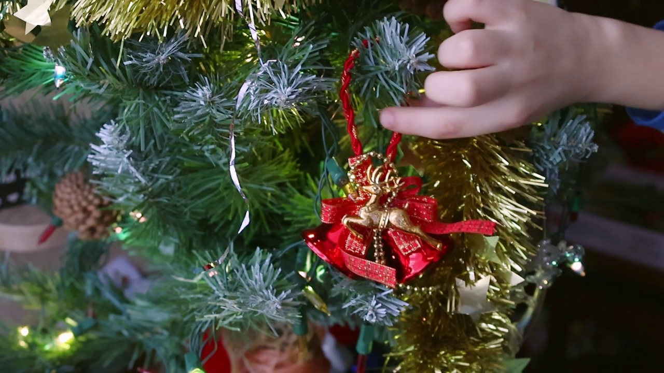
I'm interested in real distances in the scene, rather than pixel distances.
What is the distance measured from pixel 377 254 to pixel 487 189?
106mm

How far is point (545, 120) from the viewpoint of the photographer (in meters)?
0.43

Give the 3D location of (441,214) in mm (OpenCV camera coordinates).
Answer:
(96, 25, 413)

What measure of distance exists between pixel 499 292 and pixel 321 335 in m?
0.22

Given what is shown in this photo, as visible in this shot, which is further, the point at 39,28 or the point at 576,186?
the point at 576,186

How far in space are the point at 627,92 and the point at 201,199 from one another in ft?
1.32

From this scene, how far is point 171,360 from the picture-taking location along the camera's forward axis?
23.3 inches

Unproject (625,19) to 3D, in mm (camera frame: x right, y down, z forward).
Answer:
(472, -269, 757)

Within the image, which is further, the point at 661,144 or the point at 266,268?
the point at 661,144

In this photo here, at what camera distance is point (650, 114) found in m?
0.46

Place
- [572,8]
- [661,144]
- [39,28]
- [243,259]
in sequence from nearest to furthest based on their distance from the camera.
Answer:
[39,28]
[243,259]
[572,8]
[661,144]

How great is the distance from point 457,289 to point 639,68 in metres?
0.24

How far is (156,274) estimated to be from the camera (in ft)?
2.66

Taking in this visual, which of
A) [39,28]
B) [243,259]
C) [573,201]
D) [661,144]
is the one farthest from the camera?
[661,144]

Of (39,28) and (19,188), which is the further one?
(19,188)

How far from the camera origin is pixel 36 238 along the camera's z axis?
742 millimetres

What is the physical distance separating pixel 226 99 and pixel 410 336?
0.85 ft

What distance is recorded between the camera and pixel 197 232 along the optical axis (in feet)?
1.70

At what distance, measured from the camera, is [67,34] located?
0.37m

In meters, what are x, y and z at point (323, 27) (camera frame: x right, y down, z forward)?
(-0.01, -0.14, 0.43)

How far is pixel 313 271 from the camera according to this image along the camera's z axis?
0.45 metres

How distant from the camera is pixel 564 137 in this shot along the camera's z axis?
0.41m

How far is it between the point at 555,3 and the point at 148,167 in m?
0.40
